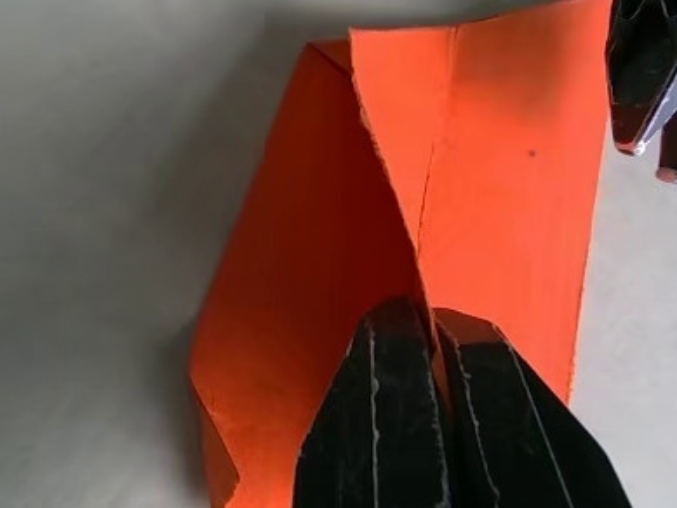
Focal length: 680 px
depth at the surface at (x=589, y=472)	63 millimeters
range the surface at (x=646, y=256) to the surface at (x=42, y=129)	132 millimeters
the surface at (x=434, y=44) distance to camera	131 millimeters
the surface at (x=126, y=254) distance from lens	99 millimeters
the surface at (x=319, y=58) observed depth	119 millimeters
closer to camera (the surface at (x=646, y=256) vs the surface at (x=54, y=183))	the surface at (x=54, y=183)
